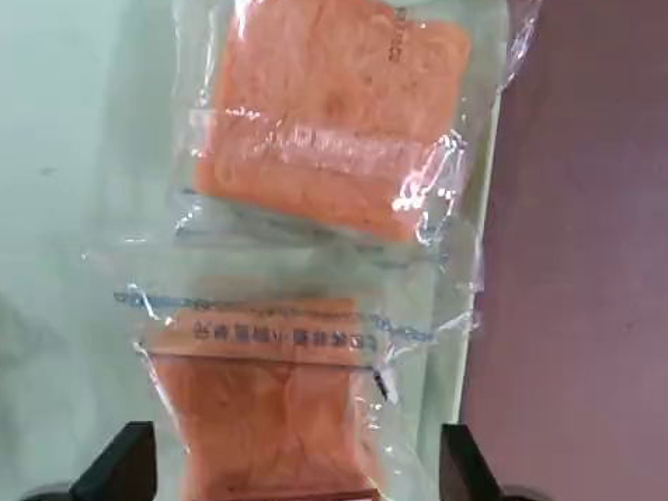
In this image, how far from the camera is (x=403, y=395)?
0.226 metres

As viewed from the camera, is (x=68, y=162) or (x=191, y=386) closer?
(x=191, y=386)

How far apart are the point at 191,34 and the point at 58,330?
126mm

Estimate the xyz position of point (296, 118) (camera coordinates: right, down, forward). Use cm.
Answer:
(-1.1, -3.9, 16.1)

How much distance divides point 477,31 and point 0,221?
192mm

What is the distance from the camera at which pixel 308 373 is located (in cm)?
16.7

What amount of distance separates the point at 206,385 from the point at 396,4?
150 mm

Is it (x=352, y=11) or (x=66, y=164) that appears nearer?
(x=352, y=11)

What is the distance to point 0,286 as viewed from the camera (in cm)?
21.0

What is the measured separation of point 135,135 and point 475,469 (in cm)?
16.4

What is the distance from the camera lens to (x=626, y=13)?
207 mm

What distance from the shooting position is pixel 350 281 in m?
0.217

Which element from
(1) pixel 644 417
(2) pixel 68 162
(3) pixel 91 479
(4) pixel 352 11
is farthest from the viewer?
(1) pixel 644 417

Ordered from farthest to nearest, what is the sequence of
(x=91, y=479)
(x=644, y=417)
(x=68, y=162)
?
(x=644, y=417) > (x=68, y=162) > (x=91, y=479)

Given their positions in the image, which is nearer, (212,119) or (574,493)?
(212,119)

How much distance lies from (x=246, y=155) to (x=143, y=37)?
76 mm

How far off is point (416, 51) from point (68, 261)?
0.151 m

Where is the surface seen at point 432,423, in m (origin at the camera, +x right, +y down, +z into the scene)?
(0.041, 0.072, 0.227)

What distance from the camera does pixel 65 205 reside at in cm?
20.7

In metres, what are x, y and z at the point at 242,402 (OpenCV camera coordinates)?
(-0.028, 0.047, 0.167)

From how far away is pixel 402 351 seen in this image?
222 mm

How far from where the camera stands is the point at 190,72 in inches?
7.94

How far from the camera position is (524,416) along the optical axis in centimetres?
23.2
